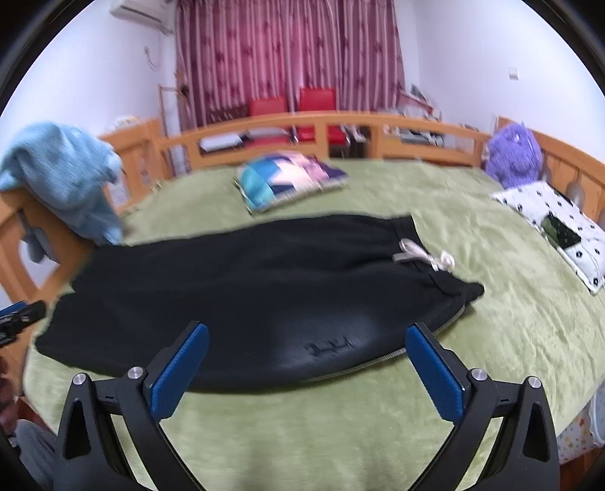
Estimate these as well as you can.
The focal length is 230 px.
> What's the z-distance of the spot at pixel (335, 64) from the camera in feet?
5.6 feet
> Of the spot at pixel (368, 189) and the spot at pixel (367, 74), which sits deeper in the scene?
The spot at pixel (367, 74)
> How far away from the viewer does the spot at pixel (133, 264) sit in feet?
1.6 feet
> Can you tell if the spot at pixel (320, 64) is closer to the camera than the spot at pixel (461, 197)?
No
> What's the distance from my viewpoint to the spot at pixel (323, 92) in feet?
5.8 feet
